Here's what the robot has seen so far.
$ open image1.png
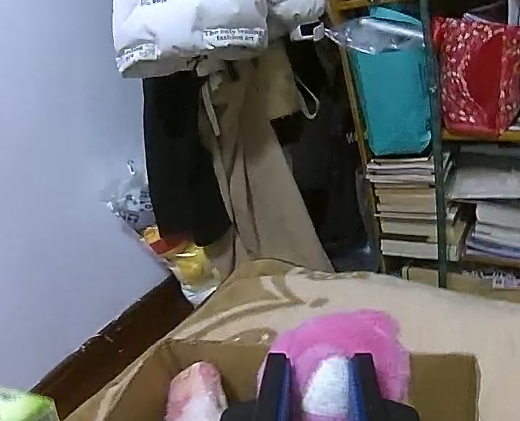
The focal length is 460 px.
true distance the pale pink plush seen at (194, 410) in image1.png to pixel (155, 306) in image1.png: 112.1 cm
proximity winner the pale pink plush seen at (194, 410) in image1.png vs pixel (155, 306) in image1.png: The pale pink plush seen at (194, 410) in image1.png
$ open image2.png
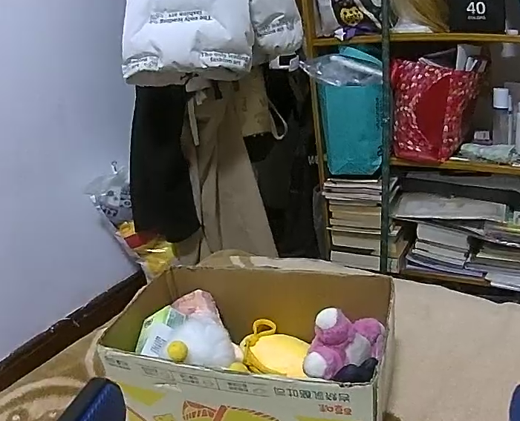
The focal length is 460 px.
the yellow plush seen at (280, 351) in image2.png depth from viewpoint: 39.0 cm
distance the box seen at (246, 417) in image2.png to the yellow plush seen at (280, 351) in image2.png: 7.0 cm
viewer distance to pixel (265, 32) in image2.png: 105.3 cm
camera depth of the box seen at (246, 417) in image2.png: 34.2 cm
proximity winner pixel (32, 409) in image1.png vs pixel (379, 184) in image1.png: Pixel (32, 409) in image1.png
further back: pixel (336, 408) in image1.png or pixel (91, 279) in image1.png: Pixel (91, 279) in image1.png
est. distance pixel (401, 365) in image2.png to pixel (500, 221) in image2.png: 77.9 cm
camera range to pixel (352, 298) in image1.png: 53.3 cm
